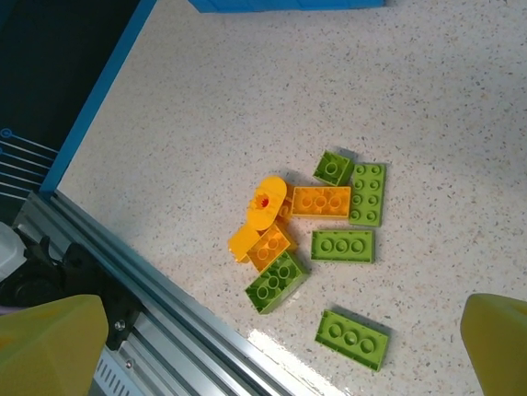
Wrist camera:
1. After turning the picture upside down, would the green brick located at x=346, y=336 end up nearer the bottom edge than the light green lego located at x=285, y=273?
No
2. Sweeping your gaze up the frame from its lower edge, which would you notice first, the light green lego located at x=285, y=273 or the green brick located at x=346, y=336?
The green brick
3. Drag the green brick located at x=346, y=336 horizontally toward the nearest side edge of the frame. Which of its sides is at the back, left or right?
Left
